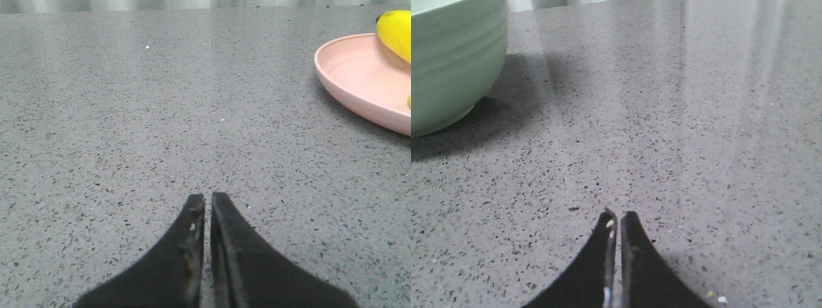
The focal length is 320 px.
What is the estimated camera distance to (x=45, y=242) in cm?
16.4

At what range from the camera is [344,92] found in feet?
0.796

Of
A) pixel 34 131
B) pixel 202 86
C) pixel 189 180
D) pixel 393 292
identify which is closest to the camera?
pixel 393 292

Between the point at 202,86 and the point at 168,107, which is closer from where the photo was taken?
the point at 168,107

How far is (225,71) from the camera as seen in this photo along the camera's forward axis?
348 mm

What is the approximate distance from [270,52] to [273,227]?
27.9 centimetres

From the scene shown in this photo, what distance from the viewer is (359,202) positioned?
0.609ft

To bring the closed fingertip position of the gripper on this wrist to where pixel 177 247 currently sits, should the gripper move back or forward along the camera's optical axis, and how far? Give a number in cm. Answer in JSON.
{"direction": "back", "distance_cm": 4.1}

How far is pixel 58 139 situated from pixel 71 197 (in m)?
0.069

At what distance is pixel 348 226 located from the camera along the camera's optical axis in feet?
0.560

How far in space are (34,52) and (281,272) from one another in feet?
1.424

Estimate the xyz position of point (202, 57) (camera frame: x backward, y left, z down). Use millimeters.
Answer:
(-387, 5, -102)

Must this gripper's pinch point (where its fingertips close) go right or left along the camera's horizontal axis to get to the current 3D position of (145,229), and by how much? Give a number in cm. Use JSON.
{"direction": "left", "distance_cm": 3.2}

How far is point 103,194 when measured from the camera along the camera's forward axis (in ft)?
0.631

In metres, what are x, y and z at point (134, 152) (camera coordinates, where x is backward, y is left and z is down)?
(-0.227, 0.051, 0.008)

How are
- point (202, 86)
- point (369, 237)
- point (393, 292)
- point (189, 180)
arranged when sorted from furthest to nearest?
point (202, 86) > point (189, 180) > point (369, 237) > point (393, 292)

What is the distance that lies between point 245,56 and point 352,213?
0.843ft

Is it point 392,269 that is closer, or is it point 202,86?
point 392,269

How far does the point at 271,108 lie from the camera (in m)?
0.277

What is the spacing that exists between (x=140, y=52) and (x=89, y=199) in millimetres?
259

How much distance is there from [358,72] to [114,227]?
11.18 inches

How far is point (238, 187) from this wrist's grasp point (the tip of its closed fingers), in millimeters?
82

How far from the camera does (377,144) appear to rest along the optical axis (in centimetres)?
23.2

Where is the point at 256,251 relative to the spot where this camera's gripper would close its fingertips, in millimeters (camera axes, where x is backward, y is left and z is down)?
(42, -12, -7)

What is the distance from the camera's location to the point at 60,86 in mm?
319

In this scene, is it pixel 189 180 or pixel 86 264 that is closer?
pixel 86 264

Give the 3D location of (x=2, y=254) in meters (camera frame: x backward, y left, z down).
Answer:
(-0.159, 0.101, 0.056)
